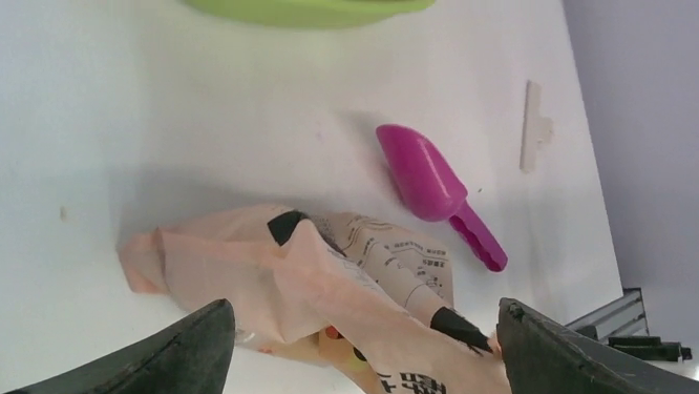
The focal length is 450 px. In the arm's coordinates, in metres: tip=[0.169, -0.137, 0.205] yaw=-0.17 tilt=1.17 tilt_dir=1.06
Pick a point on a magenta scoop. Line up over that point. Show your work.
Magenta scoop: at (430, 186)
Going straight down, the gripper lands at: (177, 320)
Gap right in the image ≈ 0.202 m
Gap up in the image ≈ 0.124 m
Image right, in the arm's axes = (cos(yaw), sin(yaw)) = (cos(-0.17), sin(-0.17)) = (0.986, -0.169)
Image up, in the arm's axes = (-sin(yaw), cos(yaw)) = (0.169, 0.986)
Move = gap right * image right + gap up * image up = 0.202 * (0.986, -0.169) + 0.124 * (0.169, 0.986) = (0.220, 0.088) m
Target = tip + move = (0.169, -0.137) + (0.220, 0.088) = (0.389, -0.049) m
Length of the move = sqrt(0.220^2 + 0.088^2) = 0.237 m
Lined up already (within 0.02 m)? 0.237 >= 0.02, so no
